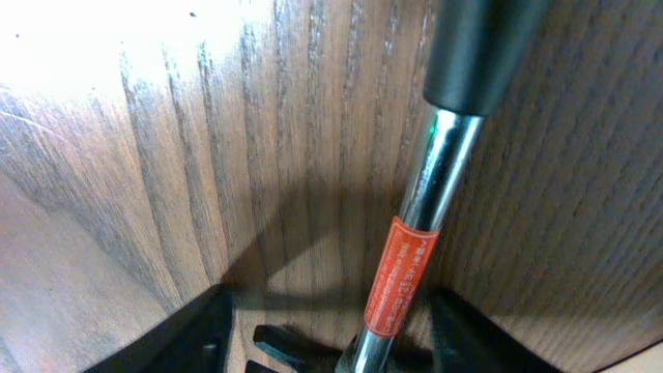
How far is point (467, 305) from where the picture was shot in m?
0.08

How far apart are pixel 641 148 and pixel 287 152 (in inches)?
2.85

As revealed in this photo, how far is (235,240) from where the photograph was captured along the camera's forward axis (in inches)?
3.38

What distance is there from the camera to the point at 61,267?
0.311 feet

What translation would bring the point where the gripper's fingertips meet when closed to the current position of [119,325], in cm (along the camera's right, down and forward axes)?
(-7.0, 1.2, 1.4)

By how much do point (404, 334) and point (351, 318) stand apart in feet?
0.06

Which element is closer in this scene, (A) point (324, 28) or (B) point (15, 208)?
(A) point (324, 28)

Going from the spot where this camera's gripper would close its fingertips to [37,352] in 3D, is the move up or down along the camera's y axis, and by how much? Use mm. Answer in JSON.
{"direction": "down", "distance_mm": 27}

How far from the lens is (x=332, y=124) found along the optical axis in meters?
0.07

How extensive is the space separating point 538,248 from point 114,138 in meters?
0.10

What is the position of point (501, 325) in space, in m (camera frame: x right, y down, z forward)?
(0.052, 0.043, 0.103)

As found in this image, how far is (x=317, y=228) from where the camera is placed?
0.271ft

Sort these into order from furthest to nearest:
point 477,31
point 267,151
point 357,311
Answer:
1. point 357,311
2. point 267,151
3. point 477,31

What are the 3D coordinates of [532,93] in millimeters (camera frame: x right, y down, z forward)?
(37, -17, 62)

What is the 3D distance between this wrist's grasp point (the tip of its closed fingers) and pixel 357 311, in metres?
0.01

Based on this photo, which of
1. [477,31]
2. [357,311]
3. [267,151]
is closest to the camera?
[477,31]

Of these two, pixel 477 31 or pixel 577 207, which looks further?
pixel 577 207

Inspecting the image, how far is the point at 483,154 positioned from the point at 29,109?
3.67 inches

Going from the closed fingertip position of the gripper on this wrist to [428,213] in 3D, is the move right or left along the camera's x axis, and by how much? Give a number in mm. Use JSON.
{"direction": "right", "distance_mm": 19}

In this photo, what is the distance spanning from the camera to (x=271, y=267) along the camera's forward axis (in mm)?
91

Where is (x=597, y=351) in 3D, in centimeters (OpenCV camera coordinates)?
(8.6, 5.4, 11.0)

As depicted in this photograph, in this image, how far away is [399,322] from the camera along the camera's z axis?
3.28 inches

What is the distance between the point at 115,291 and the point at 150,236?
0.03m

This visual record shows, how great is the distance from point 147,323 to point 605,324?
0.469ft

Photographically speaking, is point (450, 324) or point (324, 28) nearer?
point (324, 28)

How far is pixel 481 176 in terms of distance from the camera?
0.238 feet

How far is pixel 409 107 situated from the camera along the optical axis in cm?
6.5
